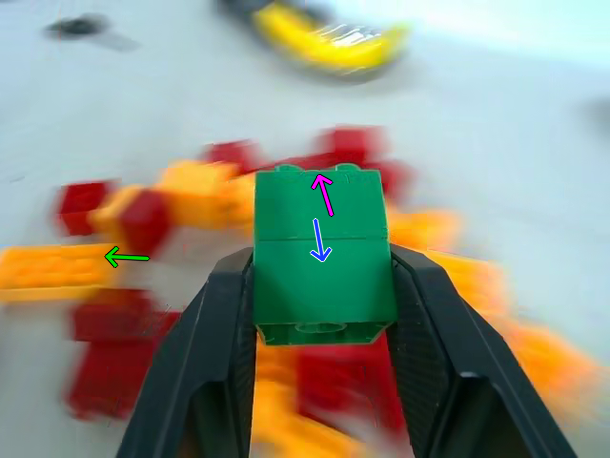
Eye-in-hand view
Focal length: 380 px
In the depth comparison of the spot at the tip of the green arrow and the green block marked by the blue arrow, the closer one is the green block marked by the blue arrow.
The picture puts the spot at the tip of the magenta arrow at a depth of 0.098 m.
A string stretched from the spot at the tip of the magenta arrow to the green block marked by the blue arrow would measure 0.023 m.
